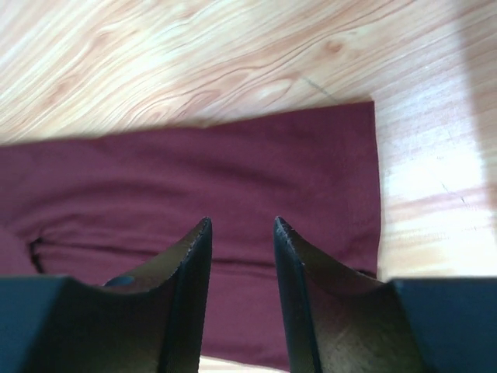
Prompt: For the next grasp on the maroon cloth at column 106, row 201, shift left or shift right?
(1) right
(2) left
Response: 2

